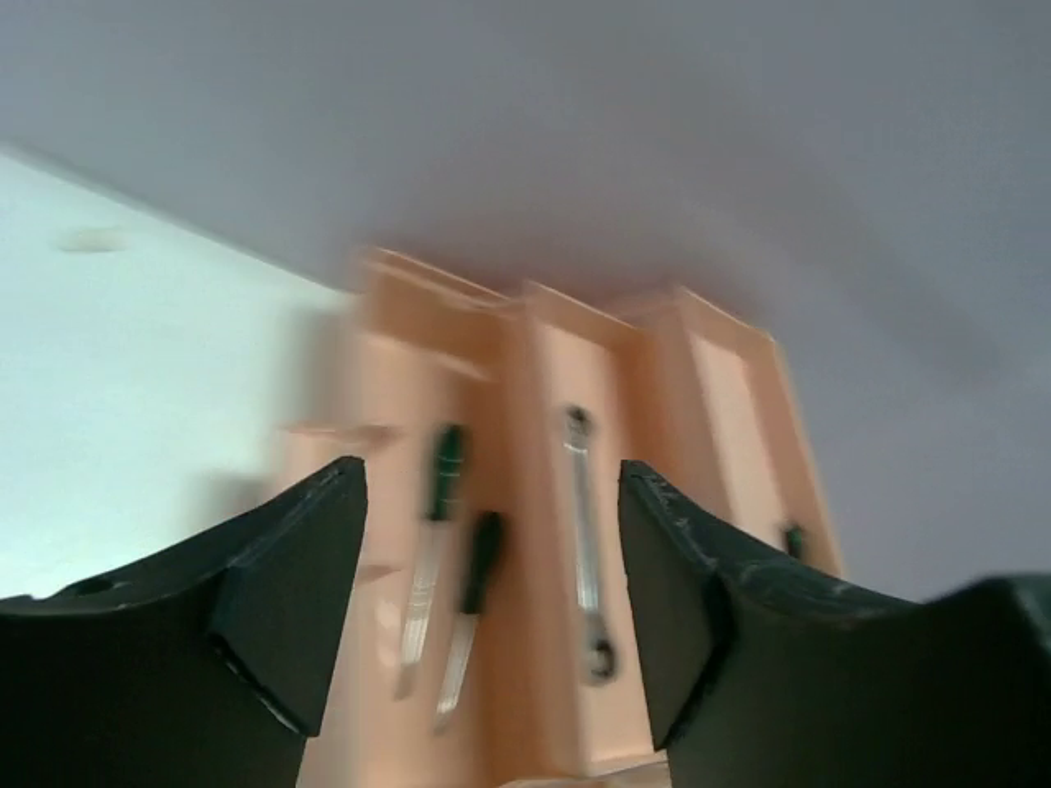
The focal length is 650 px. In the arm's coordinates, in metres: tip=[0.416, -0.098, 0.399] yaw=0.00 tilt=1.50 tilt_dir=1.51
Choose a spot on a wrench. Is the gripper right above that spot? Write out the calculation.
Wrench: pixel (582, 542)
Spot straight below the gripper: (111, 691)
Gap right in the picture ≈ 0.276 m
Gap up in the picture ≈ 0.124 m
Picture right, in the arm's axes = (cos(yaw), sin(yaw)) = (cos(0.00), sin(0.00)) = (1.000, 0.000)
Picture up, in the arm's axes = (-sin(yaw), cos(yaw)) = (0.000, 1.000)
Move = gap right × picture right + gap up × picture up = 0.276 × (1.000, 0.000) + 0.124 × (0.000, 1.000) = (0.276, 0.124) m
Goal = tip + move = (0.416, -0.098) + (0.276, 0.124) = (0.692, 0.026) m
Length of the move = √(0.276² + 0.124²) = 0.303 m
Lined up (within 0.02 m)? 0.303 ≥ 0.02, so no
